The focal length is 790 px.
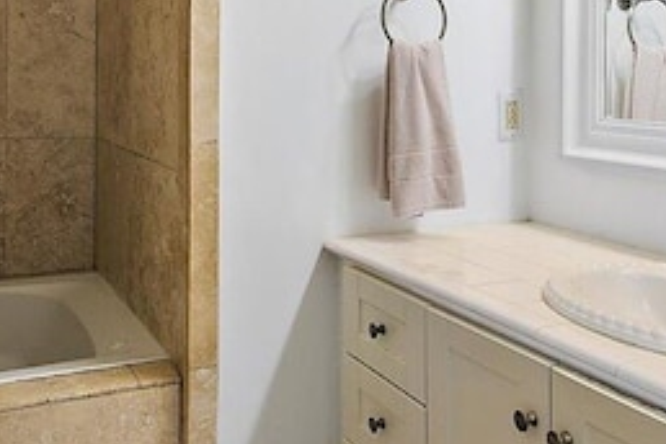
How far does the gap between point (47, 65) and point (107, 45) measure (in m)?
0.27

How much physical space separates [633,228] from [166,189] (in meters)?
1.05

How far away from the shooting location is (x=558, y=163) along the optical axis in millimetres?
2002

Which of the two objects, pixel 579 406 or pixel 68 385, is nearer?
pixel 579 406

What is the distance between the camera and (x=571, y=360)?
4.00 feet

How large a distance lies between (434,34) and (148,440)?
3.71ft

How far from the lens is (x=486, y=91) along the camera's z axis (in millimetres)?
2022

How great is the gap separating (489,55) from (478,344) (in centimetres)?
88

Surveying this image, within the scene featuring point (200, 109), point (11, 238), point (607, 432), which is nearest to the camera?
point (607, 432)

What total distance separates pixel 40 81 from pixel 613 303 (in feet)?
6.08

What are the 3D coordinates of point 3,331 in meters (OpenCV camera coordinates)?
(-1.01, 0.33, 2.45)

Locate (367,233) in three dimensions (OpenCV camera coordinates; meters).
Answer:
(0.08, 0.02, 1.91)

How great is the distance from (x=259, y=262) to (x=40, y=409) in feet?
1.75

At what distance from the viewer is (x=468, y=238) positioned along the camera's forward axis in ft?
6.26

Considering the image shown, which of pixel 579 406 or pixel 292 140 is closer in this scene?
pixel 579 406

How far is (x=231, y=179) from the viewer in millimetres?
1730

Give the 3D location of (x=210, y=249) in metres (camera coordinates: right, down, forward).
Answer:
(-0.26, 0.05, 1.71)

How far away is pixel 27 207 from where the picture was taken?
255 cm

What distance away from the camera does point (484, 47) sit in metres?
1.99

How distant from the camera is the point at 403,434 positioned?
1661 millimetres

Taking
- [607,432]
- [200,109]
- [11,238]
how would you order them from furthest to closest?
[11,238]
[200,109]
[607,432]

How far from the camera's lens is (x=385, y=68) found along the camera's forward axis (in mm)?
1835

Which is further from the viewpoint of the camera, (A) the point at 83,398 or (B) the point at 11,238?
(B) the point at 11,238
